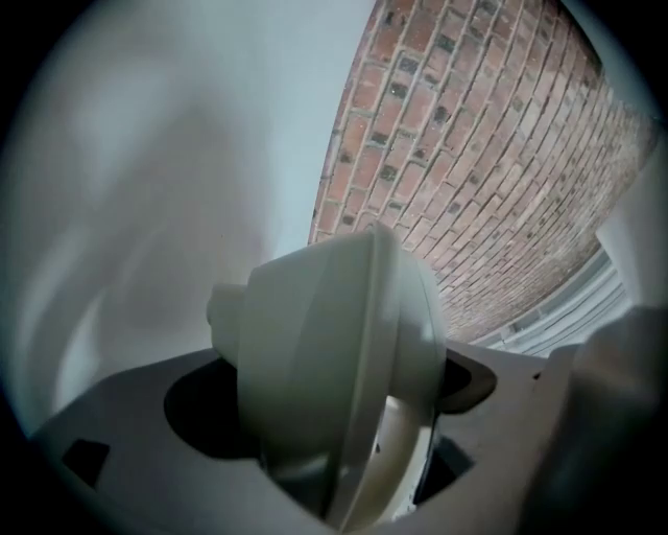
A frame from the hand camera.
Guess how far pixel (413, 155) is from the lens. (Unit: centimetres) Digits only.
31.7

Guess how far pixel (360, 147) is from the lens. (Unit: centimetres) Digits only.
32.5

Guess how far pixel (367, 191) is from the lens. (Unit: centimetres) Digits only.
40.7

